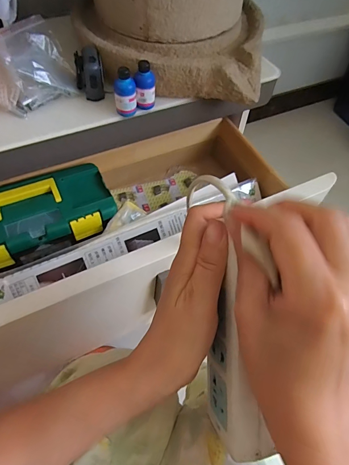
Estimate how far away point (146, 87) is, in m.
0.43
